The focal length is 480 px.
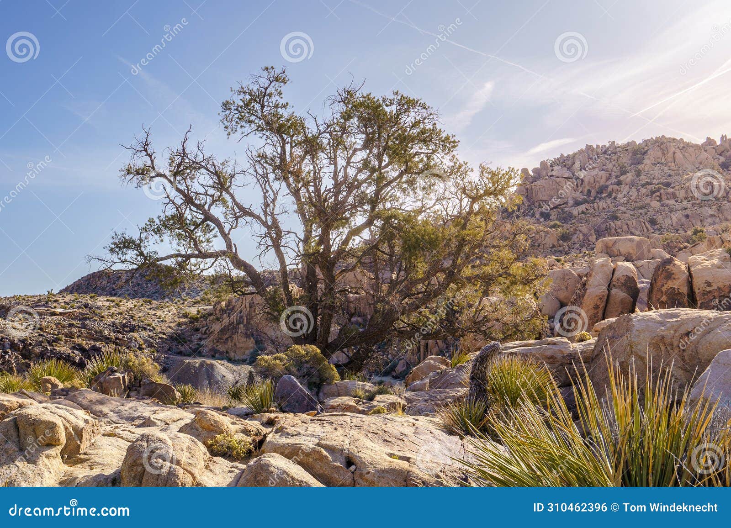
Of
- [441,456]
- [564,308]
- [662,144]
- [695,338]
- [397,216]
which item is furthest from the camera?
[662,144]

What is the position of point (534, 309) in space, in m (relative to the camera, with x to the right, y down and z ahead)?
(7.02, 1.89, 20.06)

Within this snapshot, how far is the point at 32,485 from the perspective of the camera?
462cm

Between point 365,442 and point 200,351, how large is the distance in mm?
24962

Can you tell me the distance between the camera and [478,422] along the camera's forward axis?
26.2ft

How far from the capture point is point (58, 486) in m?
4.74

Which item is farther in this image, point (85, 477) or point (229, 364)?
point (229, 364)

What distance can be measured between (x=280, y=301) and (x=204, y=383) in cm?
394

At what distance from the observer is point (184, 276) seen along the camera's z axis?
721 inches

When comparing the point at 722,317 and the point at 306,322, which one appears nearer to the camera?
the point at 722,317

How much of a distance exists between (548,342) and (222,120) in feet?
47.0

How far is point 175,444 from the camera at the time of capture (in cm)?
516

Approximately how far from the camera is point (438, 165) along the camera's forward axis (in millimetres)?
18906

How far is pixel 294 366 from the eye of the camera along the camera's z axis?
14.9 metres

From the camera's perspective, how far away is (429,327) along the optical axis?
18.3 meters

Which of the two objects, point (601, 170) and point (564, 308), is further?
point (601, 170)

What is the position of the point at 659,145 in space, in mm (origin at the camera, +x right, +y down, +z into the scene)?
(45721, -18367, 75062)

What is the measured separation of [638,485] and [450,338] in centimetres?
2146

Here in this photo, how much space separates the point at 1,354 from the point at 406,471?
21188 millimetres

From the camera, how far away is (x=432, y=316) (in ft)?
59.9

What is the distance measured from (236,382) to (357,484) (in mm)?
12529

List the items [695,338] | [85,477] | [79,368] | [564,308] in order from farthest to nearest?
[564,308], [79,368], [695,338], [85,477]
